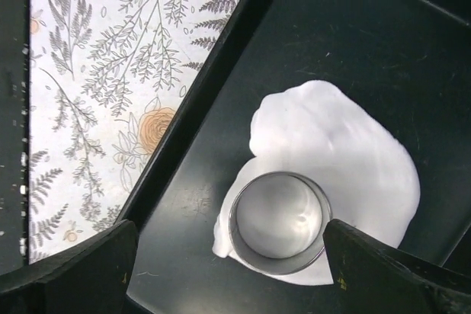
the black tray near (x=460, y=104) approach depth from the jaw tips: 12 centimeters
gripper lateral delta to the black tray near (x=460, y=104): 17 centimeters right
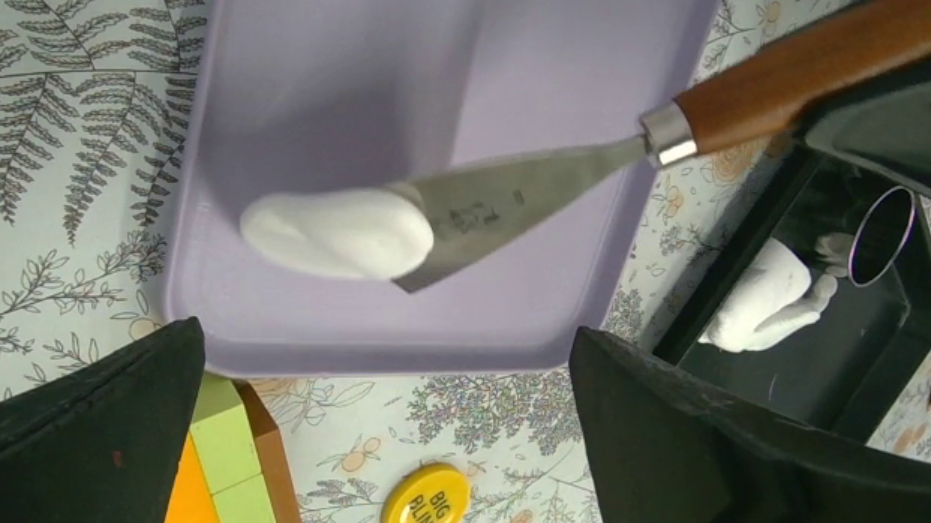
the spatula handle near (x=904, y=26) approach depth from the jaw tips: 8 centimeters
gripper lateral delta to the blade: 3 centimeters right
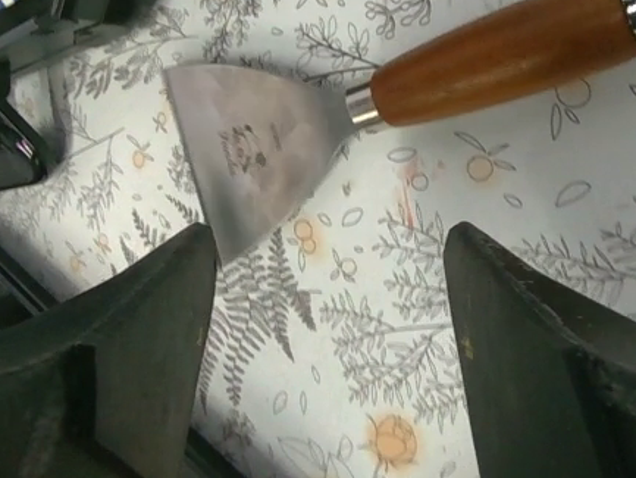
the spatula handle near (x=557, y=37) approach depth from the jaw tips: 4 centimeters
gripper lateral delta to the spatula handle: 6 centimeters right
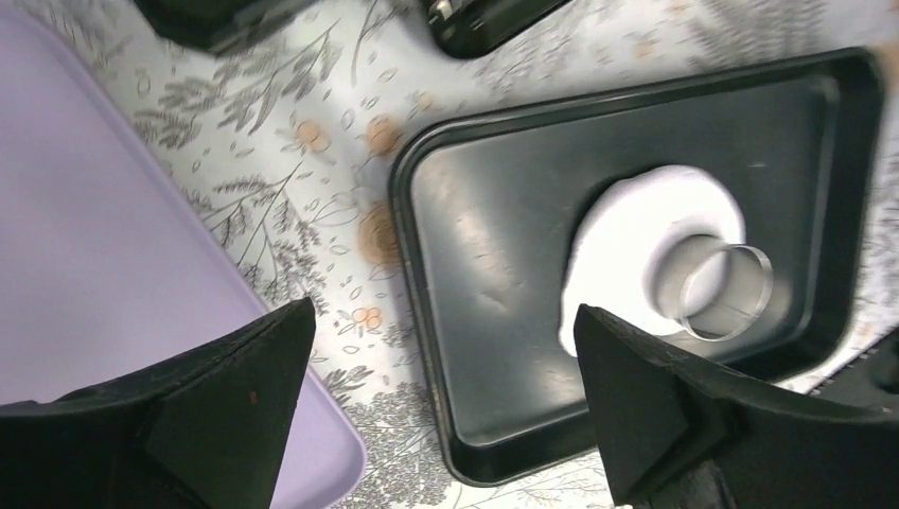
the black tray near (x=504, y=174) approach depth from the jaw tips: 13 centimeters
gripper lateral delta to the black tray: 3 centimeters right
